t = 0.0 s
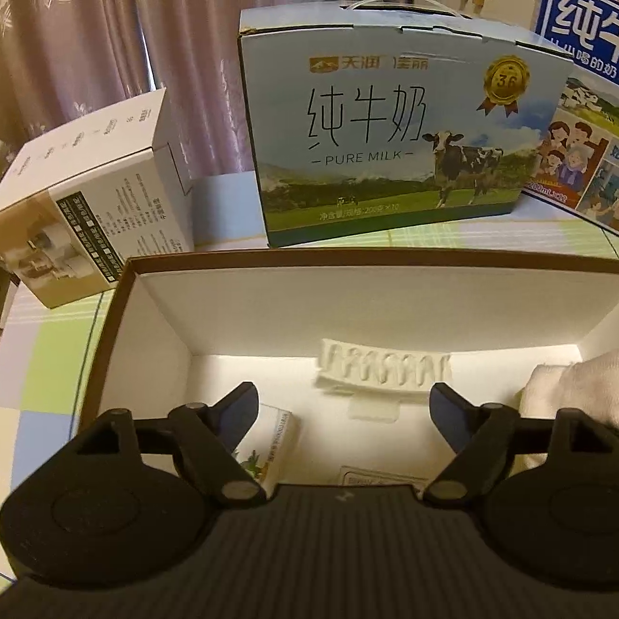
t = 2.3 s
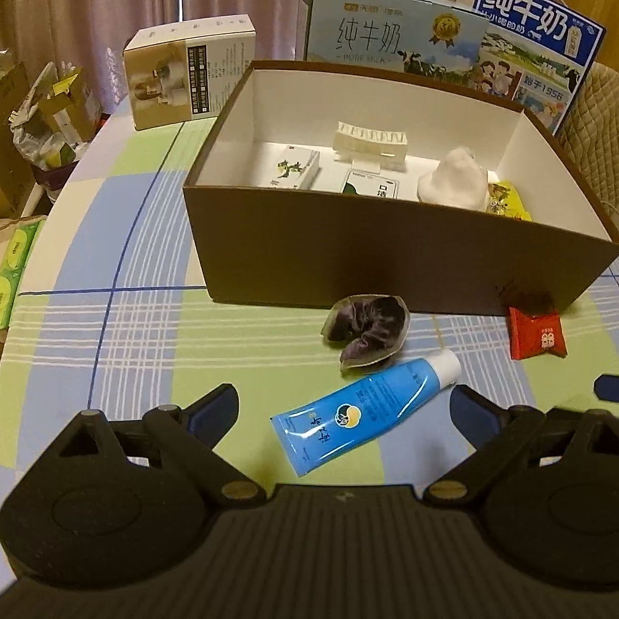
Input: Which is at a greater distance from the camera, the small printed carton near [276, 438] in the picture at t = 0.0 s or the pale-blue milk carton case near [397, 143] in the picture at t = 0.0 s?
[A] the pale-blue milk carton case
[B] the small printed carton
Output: A
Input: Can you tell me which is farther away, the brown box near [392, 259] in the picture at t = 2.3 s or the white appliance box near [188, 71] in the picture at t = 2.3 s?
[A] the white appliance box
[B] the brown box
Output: A
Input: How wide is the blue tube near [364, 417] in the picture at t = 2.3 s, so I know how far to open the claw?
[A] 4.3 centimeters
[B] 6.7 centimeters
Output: A
